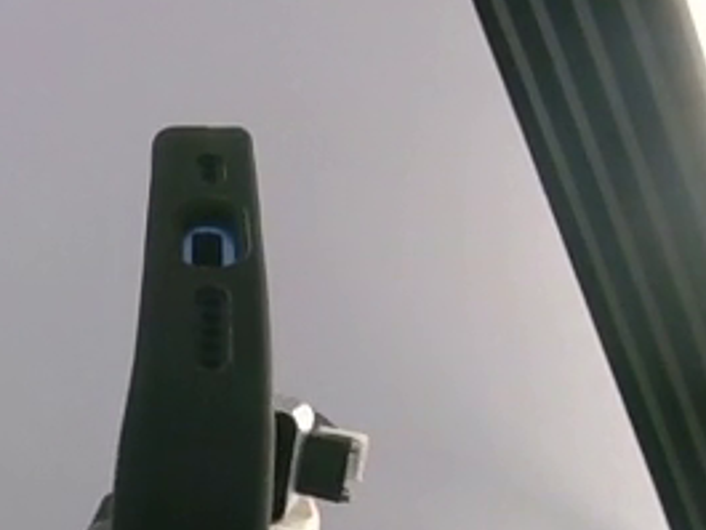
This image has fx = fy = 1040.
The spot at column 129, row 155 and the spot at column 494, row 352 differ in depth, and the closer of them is the spot at column 129, row 155.
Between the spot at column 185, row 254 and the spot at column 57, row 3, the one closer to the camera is the spot at column 185, row 254.
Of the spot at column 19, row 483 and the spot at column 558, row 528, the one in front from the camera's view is the spot at column 19, row 483.
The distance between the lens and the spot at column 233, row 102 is 88.4 cm.
